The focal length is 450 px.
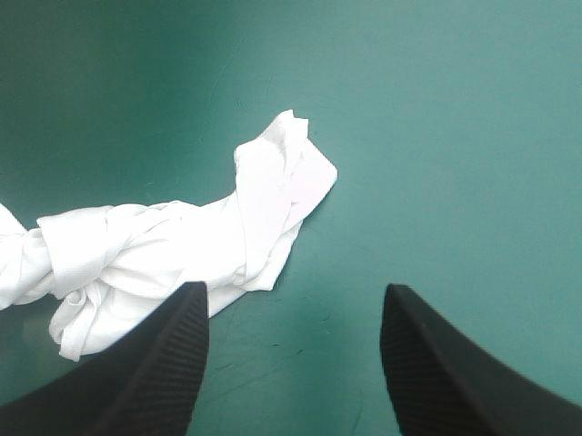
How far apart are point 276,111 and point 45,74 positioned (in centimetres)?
21.8

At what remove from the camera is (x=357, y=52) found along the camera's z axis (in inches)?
16.00

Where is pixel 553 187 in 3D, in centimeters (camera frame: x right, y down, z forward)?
(21.4, -0.8, 36.8)

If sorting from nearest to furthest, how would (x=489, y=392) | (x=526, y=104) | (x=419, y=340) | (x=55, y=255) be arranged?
(x=489, y=392) < (x=419, y=340) < (x=55, y=255) < (x=526, y=104)

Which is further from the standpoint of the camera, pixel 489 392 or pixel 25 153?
pixel 25 153

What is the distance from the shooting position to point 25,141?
402mm

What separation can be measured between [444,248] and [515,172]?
0.088 meters

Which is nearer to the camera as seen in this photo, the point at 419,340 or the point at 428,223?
the point at 419,340

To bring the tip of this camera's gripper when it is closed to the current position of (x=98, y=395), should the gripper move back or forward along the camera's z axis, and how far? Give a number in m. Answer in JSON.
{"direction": "back", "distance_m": 0.054}

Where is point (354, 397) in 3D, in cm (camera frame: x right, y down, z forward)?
(4.8, 15.1, 34.1)

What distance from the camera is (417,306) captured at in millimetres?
104

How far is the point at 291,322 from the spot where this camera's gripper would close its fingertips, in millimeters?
243

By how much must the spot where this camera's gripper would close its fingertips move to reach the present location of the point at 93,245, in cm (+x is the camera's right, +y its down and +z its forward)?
(-14.1, 0.3, 19.9)

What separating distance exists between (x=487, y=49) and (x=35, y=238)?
15.77 inches

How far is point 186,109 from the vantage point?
40.1cm

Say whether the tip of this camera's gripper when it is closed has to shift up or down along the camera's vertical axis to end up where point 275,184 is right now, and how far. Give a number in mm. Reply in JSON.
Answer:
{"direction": "up", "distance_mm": 42}

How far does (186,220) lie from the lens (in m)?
0.363

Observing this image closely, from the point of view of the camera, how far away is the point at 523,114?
38.4cm

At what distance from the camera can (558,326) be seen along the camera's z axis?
0.343 meters

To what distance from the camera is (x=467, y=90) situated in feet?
1.285

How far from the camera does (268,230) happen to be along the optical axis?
1.143ft

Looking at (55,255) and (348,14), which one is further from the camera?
(348,14)

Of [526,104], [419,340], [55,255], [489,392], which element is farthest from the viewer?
[526,104]

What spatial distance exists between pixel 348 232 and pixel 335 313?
65mm

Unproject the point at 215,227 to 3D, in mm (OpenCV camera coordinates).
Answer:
(-58, 24, 350)

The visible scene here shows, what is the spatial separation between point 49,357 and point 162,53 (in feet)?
0.903

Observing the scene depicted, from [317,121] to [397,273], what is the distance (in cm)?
14.6
